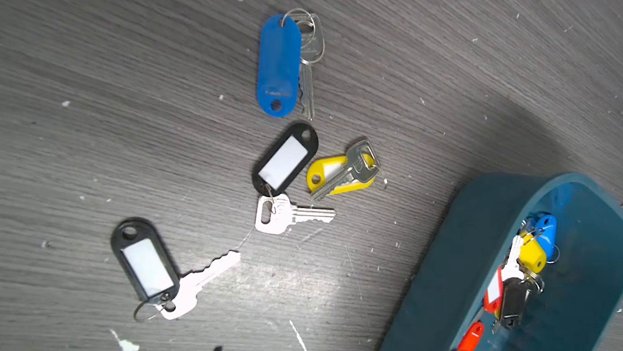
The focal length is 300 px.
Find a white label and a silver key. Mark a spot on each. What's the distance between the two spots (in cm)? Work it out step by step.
White label: at (291, 153), depth ~ 18.2 cm
Silver key: at (285, 215), depth ~ 19.1 cm
Offset in the image plane ~ 3.6 cm
Depth offset = 19.1 - 18.2 = 0.9 cm
Straight-line distance = sqrt(offset in the image plane**2 + depth offset**2) = sqrt(3.6**2 + 0.9**2) = 3.7 cm
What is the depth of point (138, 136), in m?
0.153
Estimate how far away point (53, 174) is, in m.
0.145
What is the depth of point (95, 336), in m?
0.168
